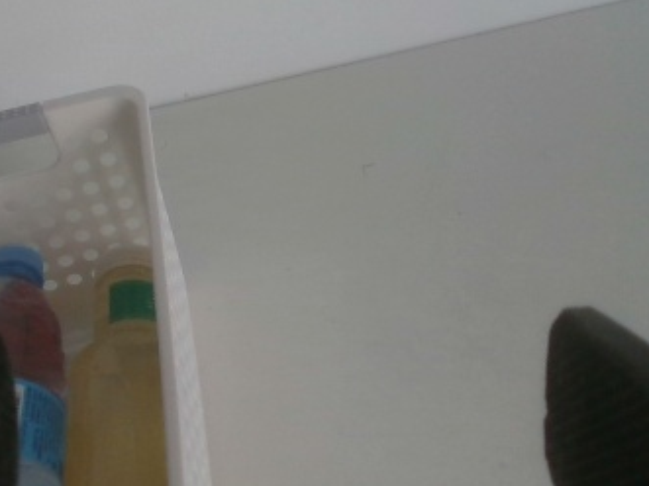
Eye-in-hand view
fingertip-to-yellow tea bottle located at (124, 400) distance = 0.307 metres.
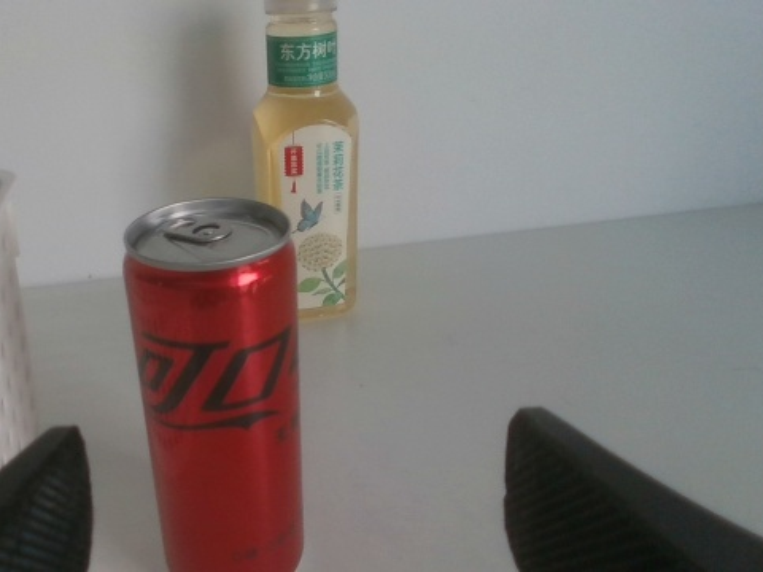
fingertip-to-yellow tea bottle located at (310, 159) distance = 0.319 metres.
